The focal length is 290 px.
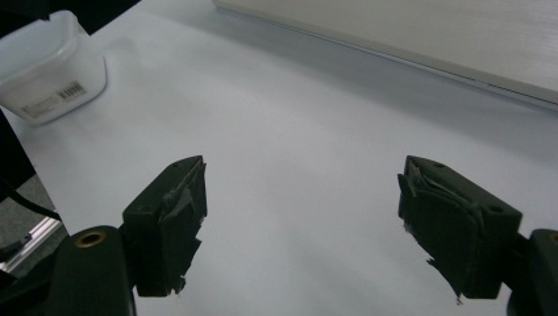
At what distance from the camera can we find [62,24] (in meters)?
0.337

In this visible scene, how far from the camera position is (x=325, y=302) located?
168 mm

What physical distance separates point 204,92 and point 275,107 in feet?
0.281

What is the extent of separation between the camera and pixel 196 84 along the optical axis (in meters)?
0.310

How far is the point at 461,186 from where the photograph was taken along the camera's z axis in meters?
0.076

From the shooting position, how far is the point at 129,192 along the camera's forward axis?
0.825ft

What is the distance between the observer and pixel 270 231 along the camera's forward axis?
0.658ft

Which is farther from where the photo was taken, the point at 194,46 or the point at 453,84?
the point at 194,46

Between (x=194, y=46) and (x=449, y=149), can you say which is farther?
(x=194, y=46)

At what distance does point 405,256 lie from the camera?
17.1cm

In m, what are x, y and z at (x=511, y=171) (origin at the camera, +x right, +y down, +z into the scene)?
(0.148, 0.009, 0.180)

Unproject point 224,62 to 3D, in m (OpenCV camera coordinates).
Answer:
(-0.061, -0.107, 0.320)

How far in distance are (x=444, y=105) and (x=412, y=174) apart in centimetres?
15.9

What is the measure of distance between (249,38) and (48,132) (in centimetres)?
25.9

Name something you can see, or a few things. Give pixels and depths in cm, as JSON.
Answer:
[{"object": "translucent plastic container", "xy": [45, 65], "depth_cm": 29.3}]

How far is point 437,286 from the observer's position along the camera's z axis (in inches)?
6.22

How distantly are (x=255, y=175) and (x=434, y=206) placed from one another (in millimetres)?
162

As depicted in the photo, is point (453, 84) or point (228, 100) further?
point (228, 100)
